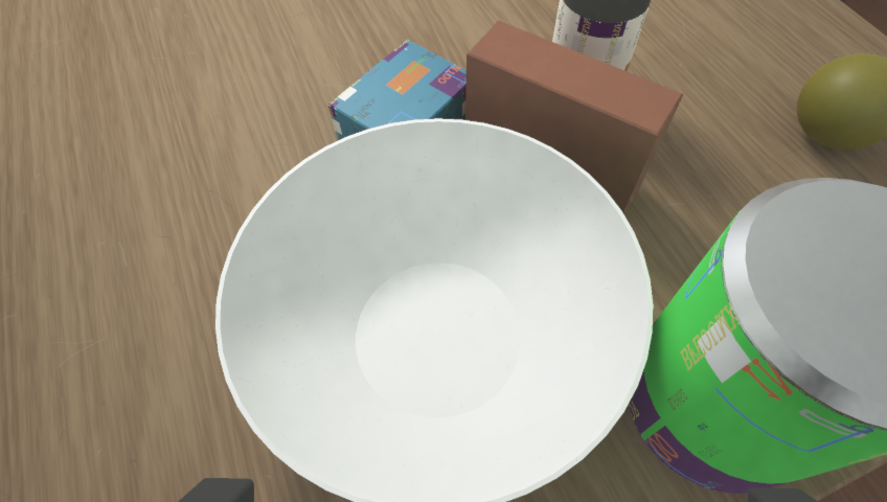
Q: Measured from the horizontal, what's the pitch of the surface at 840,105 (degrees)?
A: 62 deg.
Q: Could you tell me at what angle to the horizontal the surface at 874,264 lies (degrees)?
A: 0 deg.
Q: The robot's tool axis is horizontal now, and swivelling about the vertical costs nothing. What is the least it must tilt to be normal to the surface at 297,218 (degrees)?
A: 25 deg.
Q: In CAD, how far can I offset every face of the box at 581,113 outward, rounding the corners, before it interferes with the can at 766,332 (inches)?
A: 2.2 inches.
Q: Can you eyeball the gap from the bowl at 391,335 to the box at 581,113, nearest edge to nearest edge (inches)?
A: 0.9 inches.
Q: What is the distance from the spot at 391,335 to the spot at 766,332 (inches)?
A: 6.1 inches.
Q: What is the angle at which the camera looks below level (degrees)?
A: 59 deg.
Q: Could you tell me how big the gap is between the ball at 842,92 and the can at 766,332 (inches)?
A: 4.6 inches.
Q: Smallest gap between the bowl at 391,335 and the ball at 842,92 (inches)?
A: 5.8 inches.
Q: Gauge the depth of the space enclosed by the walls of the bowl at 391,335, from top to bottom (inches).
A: 2.2 inches.
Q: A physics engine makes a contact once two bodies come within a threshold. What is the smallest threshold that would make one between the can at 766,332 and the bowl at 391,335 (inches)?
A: 0.2 inches.
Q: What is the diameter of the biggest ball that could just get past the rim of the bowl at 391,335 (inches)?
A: 6.1 inches.
